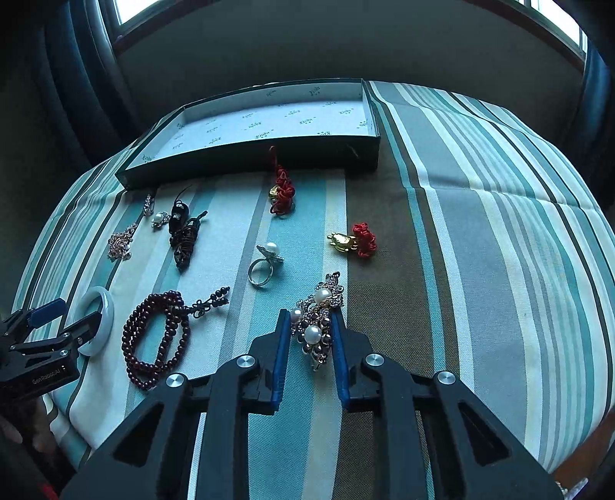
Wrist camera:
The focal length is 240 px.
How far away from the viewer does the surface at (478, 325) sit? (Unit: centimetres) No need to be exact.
12 centimeters.
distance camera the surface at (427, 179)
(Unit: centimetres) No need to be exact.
19 centimeters.
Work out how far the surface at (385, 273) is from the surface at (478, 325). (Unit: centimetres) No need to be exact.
7 centimeters.
